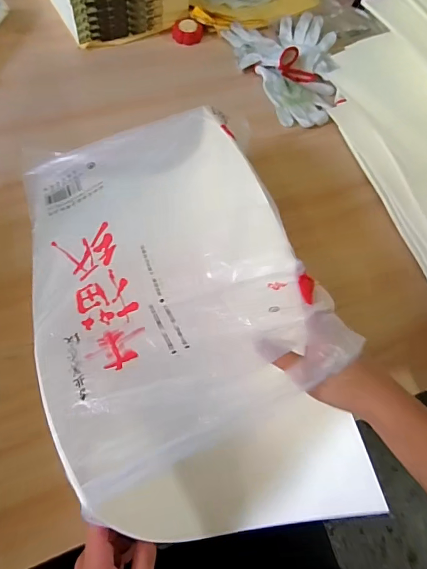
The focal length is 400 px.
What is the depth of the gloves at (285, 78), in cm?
83.7
